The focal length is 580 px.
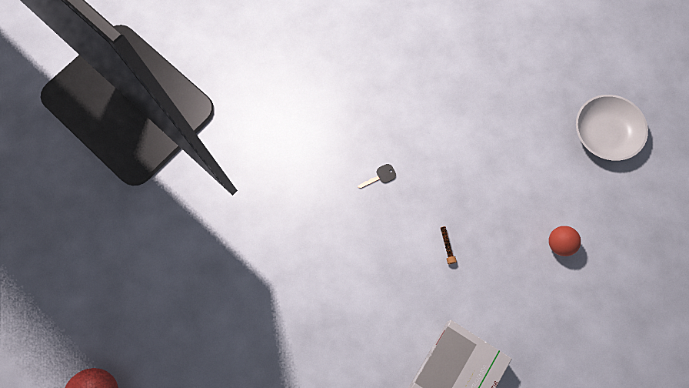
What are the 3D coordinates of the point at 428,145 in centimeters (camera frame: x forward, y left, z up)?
(82.2, -11.9, 6.8)

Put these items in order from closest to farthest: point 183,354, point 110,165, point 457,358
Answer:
point 457,358 → point 183,354 → point 110,165

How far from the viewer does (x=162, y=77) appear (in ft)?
2.791

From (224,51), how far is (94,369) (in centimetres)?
47.3

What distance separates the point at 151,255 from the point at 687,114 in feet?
2.539

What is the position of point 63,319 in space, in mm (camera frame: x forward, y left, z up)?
(769, 372, -166)

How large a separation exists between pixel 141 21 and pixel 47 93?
17.4cm

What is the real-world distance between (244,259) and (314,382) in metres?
0.186

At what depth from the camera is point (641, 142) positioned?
0.792 metres

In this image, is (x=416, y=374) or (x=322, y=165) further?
(x=322, y=165)

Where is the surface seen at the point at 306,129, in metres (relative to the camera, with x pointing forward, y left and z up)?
(0.833, 0.055, 0.092)

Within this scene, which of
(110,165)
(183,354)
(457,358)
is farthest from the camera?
(110,165)

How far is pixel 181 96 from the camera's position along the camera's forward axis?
0.841 m

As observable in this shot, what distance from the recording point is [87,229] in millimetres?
801

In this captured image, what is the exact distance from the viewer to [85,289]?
77.9cm

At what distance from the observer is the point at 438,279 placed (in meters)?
0.770

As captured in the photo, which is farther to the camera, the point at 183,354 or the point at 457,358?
the point at 183,354

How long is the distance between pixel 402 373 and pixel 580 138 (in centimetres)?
39.6

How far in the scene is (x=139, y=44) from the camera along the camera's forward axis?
0.867m

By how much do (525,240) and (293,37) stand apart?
1.468ft

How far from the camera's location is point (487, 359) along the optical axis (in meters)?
0.703

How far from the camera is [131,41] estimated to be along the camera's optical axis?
2.848ft

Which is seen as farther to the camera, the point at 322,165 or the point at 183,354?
the point at 322,165
